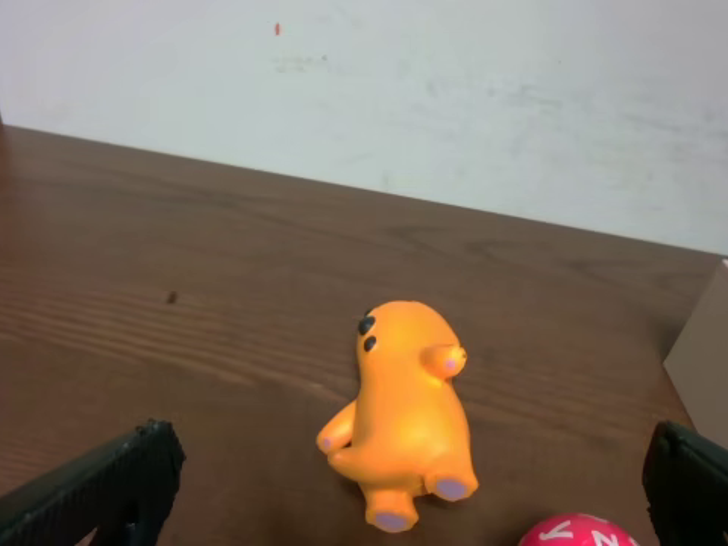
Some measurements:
Tell me the distance between the camera and the spot at column 64, row 320. (in m) A rough figure will do. Answer in JSON. -> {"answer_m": 0.36}
Find the real distance, not the image one, between the spot at column 461, row 340 and the spot at column 291, row 524. (in m) A rough figure will do. Answer in JSON. -> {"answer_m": 0.19}
Estimate how far from the lens the spot at column 9, row 345 is. (in m) A rough figure will do. Answer in JSON. -> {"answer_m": 0.34}
